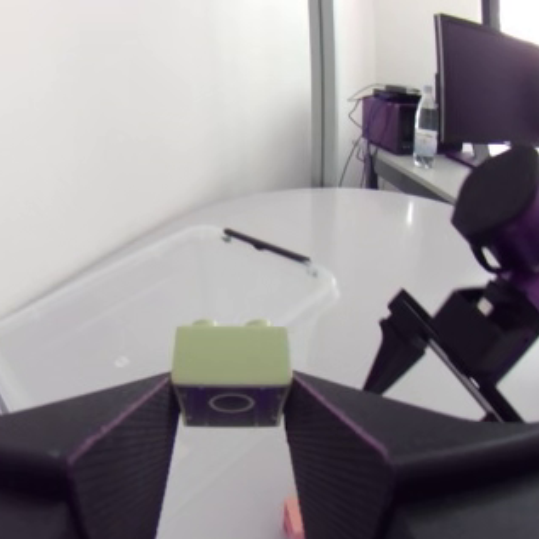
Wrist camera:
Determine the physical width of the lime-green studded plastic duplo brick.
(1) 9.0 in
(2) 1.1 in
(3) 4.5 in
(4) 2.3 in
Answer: 2
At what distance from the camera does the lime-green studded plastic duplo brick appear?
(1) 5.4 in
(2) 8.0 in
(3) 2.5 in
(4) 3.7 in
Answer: 4
